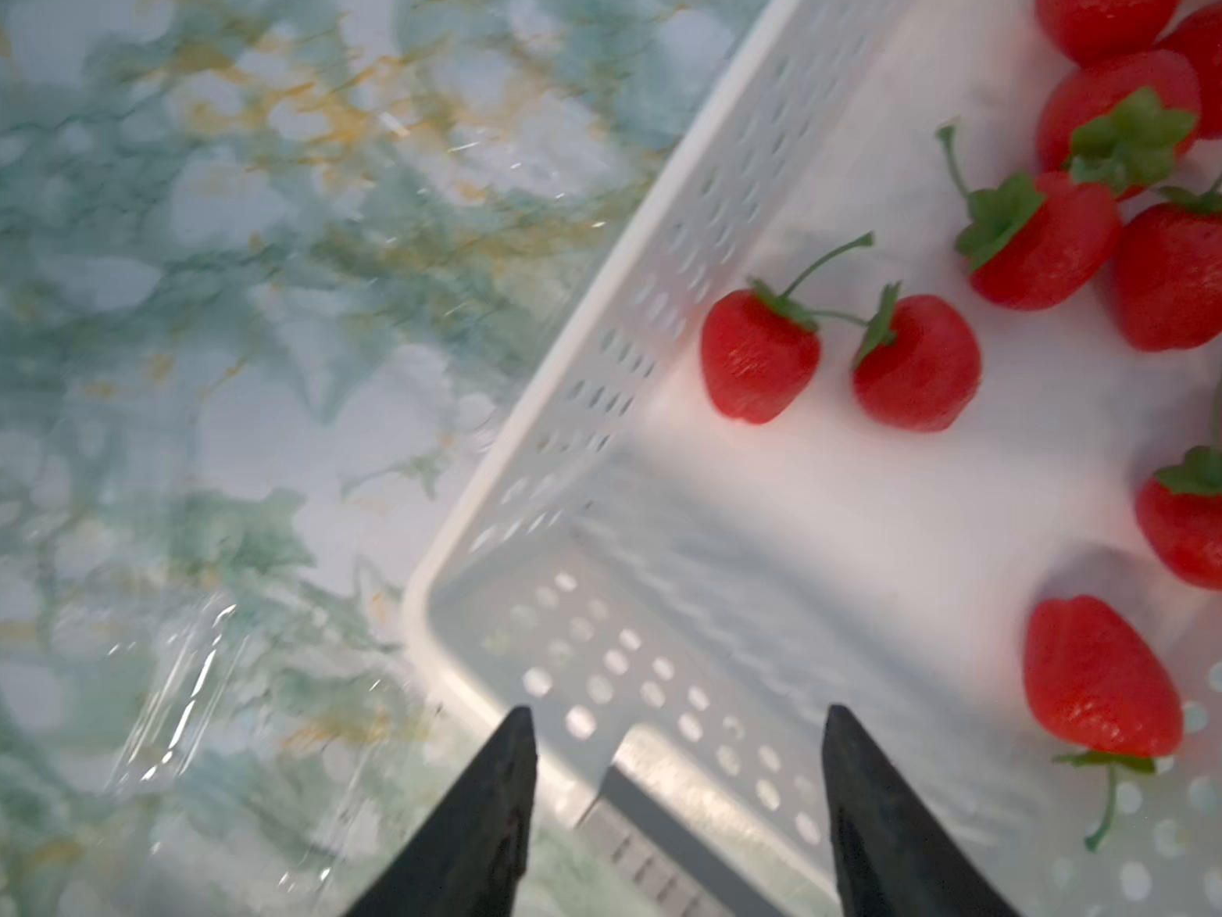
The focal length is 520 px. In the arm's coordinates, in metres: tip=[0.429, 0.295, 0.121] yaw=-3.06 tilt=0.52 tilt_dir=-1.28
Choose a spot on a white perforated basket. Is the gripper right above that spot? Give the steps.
White perforated basket: pixel (679, 576)
Where the gripper would land: (699, 594)
Gap right in the picture ≈ -0.008 m
Gap up in the picture ≈ 0.006 m
Picture right, in the arm's axes = (cos(yaw), sin(yaw)) = (cos(-3.06), sin(-3.06)) = (-0.997, -0.082)
Picture up, in the arm's axes = (-sin(yaw), cos(yaw)) = (0.082, -0.997)
Move = gap right × picture right + gap up × picture up = -0.008 × (-0.997, -0.082) + 0.006 × (0.082, -0.997) = (0.008, -0.005) m
New position = tip + move = (0.429, 0.295) + (0.008, -0.005) = (0.437, 0.290) m
Distance to move = √(0.008² + (-0.005)²) = 0.009 m
Lined up (within 0.02 m)? 0.009 < 0.02, so yes
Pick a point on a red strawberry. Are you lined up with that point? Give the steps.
Red strawberry: pixel (919, 364)
Where the gripper would land: (699, 594)
Gap right in the picture ≈ 0.068 m
Gap up in the picture ≈ 0.075 m
Picture right, in the arm's axes = (cos(yaw), sin(yaw)) = (cos(-3.06), sin(-3.06)) = (-0.997, -0.082)
Picture up, in the arm's axes = (-sin(yaw), cos(yaw)) = (0.082, -0.997)
Move = gap right × picture right + gap up × picture up = 0.068 × (-0.997, -0.082) + 0.075 × (0.082, -0.997) = (-0.062, -0.080) m
New position = tip + move = (0.429, 0.295) + (-0.062, -0.080) = (0.367, 0.215) m
Distance to move = √((-0.062)² + (-0.080)²) = 0.101 m
Lined up (within 0.02 m)? 0.101 ≥ 0.02, so no
